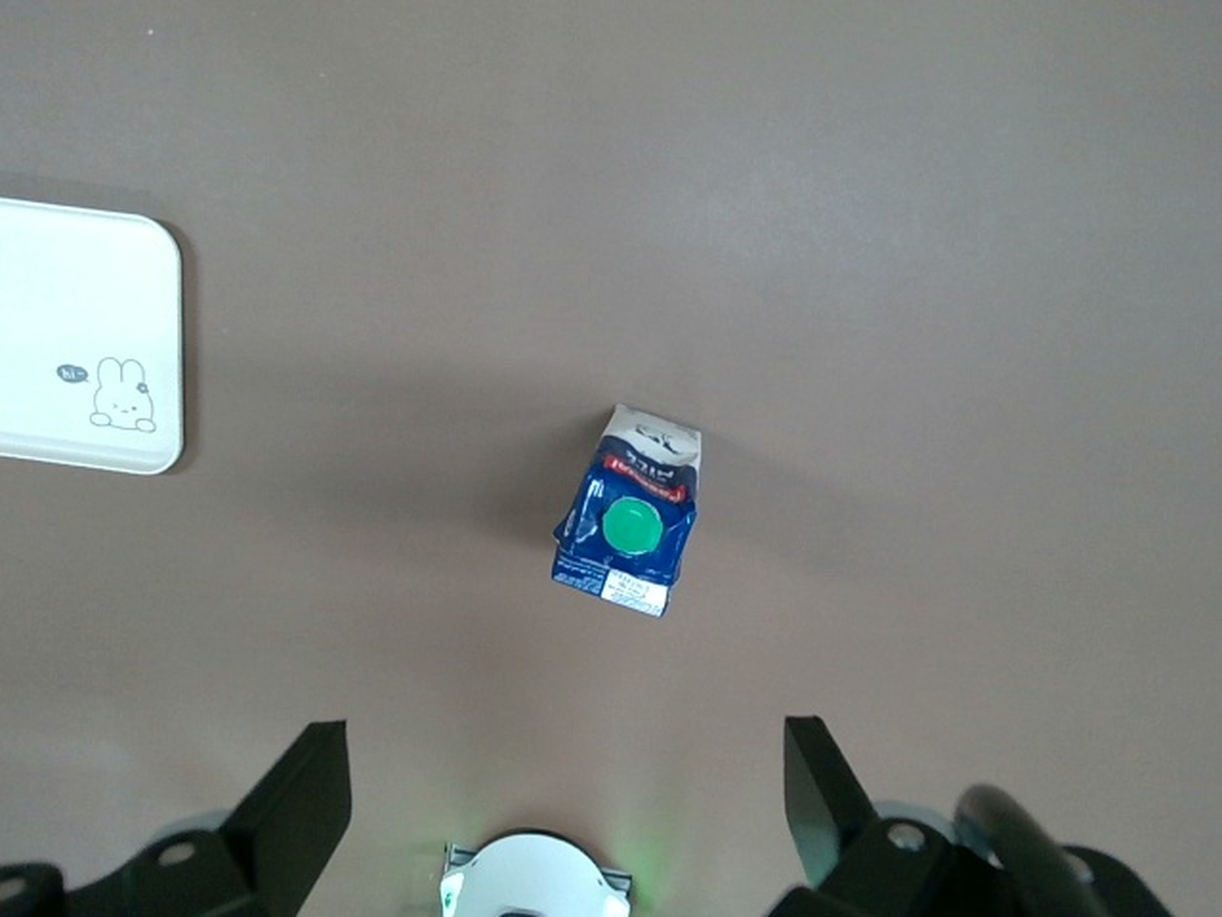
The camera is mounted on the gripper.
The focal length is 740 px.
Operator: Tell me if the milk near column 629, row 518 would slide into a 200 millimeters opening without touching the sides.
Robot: yep
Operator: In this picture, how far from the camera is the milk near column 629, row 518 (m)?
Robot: About 0.430 meters.
